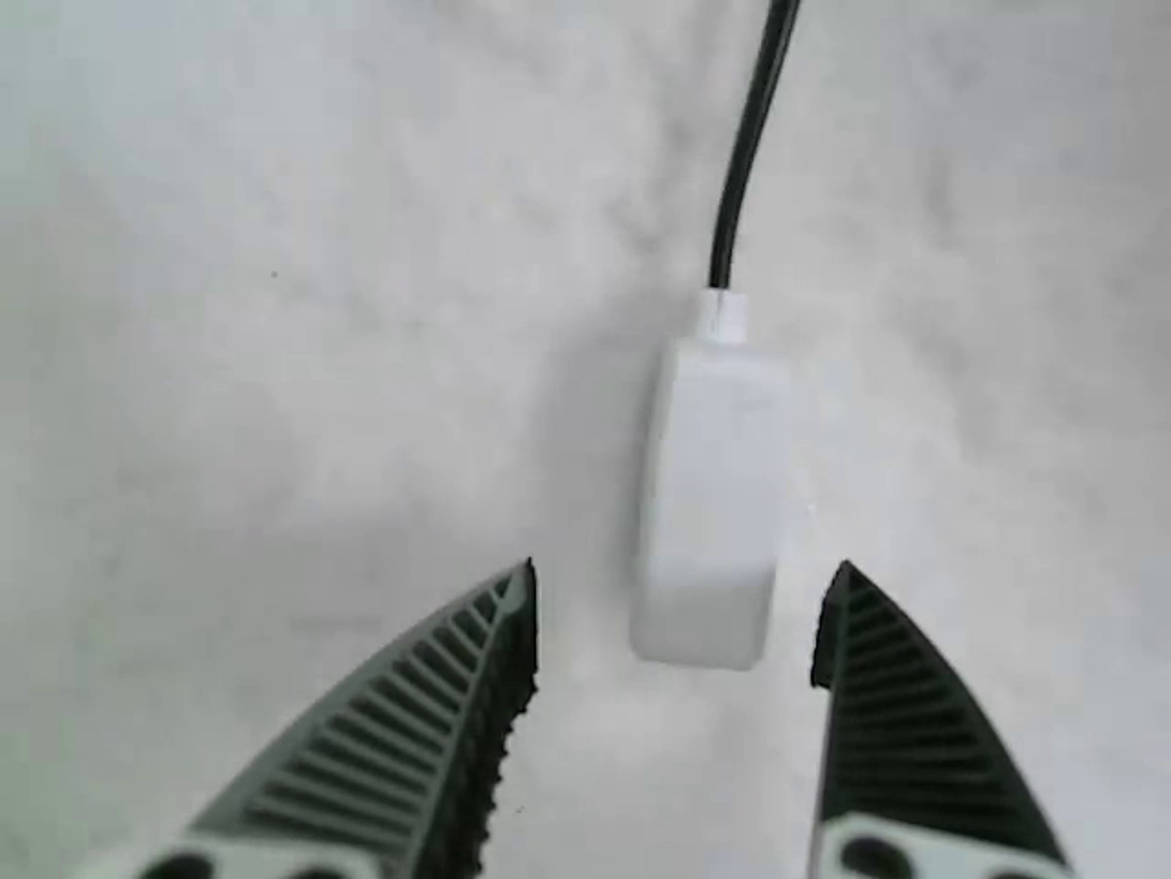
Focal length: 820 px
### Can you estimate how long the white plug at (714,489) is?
68 mm

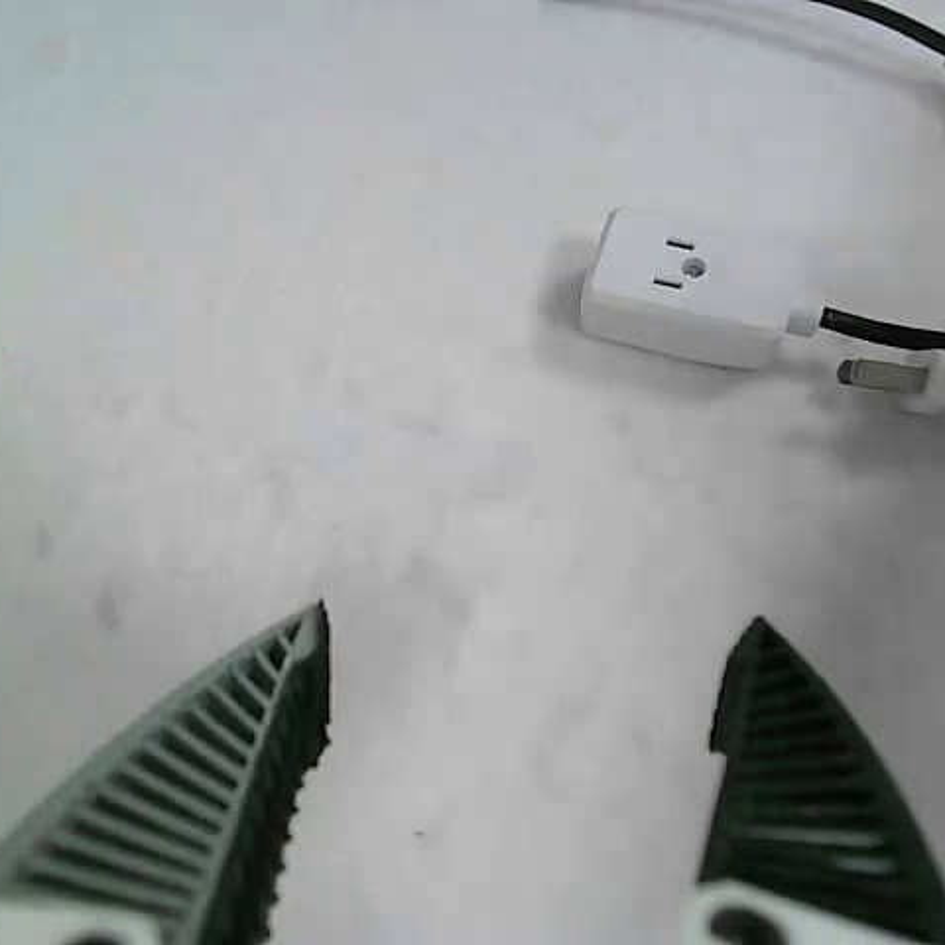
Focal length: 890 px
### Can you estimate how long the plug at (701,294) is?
55 mm

